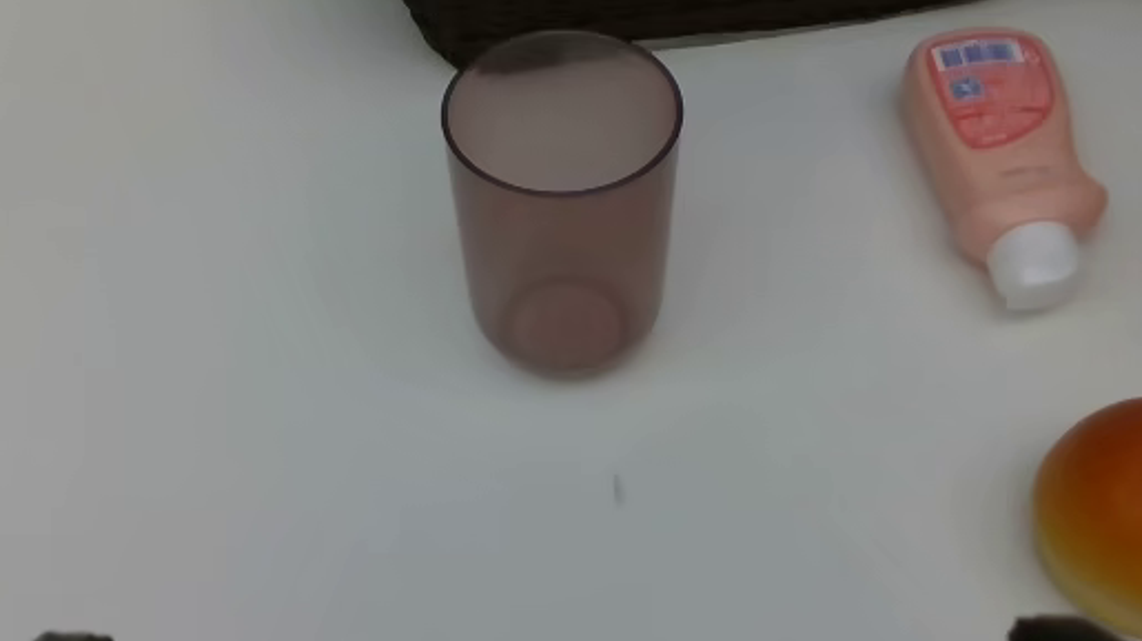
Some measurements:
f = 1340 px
I'm curious how long the cup @ (562, 200) is. Answer in cm. No need to be exact. Digits only. 11
Give me the width of the cup @ (562, 200), please. Answer in cm. No need to be exact. Digits only. 6
Any idea how far the tube @ (1001, 156) is from the cup @ (562, 200) (cm)? No need to be exact. Digits only. 17
Need the closer of the cup @ (562, 200) and the tube @ (1001, 156) to the camera. cup
